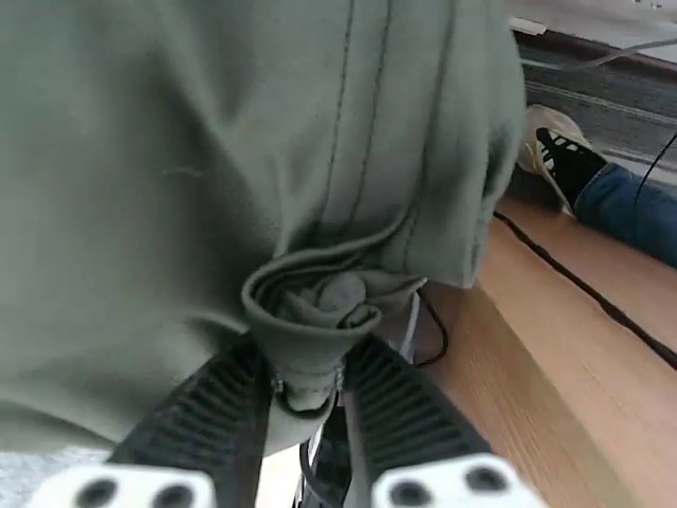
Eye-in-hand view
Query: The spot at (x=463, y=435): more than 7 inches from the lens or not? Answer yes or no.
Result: No
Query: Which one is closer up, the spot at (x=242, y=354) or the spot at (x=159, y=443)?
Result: The spot at (x=159, y=443)
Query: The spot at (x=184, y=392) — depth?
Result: ~3.8 inches
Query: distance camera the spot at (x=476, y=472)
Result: ~3.0 inches
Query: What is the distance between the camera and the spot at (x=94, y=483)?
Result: ~2.9 inches
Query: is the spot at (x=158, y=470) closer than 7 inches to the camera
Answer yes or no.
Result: Yes
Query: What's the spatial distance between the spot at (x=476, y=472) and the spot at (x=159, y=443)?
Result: ~2.1 inches
